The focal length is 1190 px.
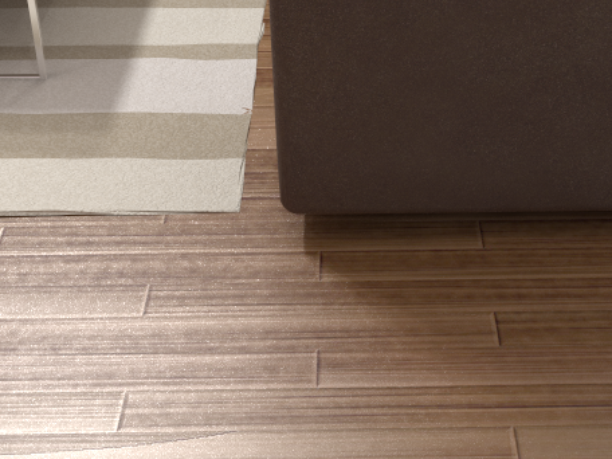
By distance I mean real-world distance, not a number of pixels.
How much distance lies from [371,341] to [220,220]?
1.41 feet

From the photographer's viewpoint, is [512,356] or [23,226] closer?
[512,356]

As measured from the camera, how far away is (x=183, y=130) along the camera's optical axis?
2.45 meters

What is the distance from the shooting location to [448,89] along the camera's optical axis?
6.31 ft

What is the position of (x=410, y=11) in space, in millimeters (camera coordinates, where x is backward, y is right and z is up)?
(-1844, 163, 342)

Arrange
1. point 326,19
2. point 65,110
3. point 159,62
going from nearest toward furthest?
point 326,19 → point 65,110 → point 159,62

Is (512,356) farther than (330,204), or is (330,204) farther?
(330,204)

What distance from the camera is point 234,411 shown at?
1.79m

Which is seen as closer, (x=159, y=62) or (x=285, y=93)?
(x=285, y=93)

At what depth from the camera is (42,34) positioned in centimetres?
282

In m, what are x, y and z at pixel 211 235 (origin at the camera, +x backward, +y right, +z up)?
(-2.15, -0.17, -0.01)

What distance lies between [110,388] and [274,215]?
0.50 meters

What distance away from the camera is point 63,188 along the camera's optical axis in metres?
2.29

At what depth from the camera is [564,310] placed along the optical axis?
195 centimetres

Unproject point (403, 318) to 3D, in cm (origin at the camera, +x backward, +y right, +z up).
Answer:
(-195, 16, -14)

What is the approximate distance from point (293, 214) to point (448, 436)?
613 millimetres

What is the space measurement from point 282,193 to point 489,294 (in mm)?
395

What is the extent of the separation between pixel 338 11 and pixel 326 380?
0.57 metres

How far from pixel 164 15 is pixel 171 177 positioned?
0.73 metres

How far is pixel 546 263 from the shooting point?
80.8 inches

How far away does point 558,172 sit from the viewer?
201 cm

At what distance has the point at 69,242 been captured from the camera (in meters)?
2.15

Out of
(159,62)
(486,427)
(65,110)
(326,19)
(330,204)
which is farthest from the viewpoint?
(159,62)
